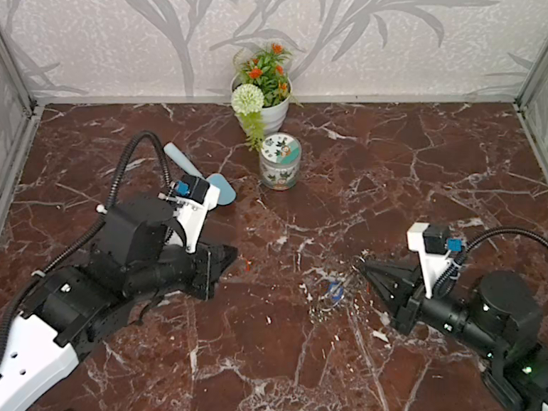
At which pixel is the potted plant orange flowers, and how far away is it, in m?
(261, 88), 1.065 m
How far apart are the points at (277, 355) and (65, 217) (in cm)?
49.5
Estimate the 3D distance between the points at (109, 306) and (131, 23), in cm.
74.7
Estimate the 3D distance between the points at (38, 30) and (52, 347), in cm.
82.8
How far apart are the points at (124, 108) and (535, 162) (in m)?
0.930
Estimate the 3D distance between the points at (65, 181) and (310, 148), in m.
0.528
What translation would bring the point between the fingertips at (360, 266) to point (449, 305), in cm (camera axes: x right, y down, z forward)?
9.9, 3.2, -8.1
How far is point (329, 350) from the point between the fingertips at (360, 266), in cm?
19.9
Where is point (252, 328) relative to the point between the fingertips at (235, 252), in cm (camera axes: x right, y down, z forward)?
2.3, 16.2, 16.4
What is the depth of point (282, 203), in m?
1.073
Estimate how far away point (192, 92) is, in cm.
127.4
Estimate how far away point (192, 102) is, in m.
1.263
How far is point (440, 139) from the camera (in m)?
1.174
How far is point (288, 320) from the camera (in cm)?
90.2
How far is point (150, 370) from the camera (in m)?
0.850
